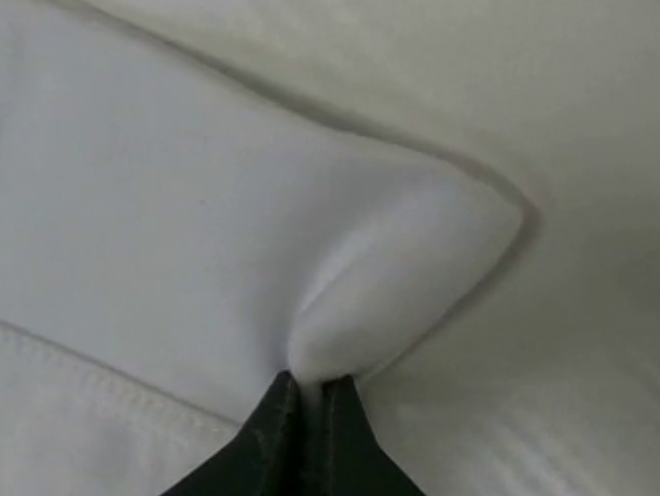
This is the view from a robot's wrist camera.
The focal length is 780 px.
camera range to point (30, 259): 16 centimetres
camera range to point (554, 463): 14 centimetres
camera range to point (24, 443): 18 centimetres
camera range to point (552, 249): 12 centimetres
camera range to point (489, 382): 13 centimetres
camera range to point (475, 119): 12 centimetres
